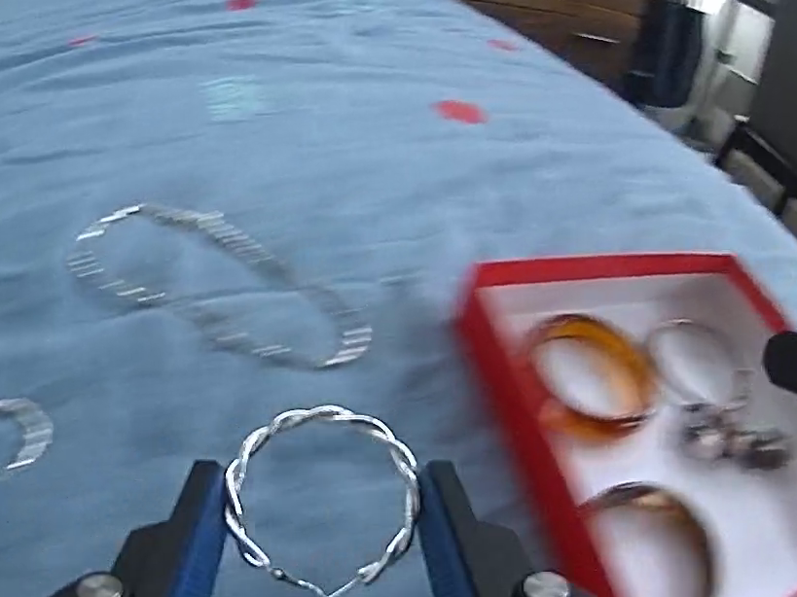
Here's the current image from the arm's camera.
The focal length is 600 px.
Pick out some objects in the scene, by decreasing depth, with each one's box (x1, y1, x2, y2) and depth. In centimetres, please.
- brown bangle: [523, 314, 658, 442], 29.7 cm
- silver earring: [680, 404, 731, 463], 26.0 cm
- silver earring: [734, 428, 794, 472], 25.2 cm

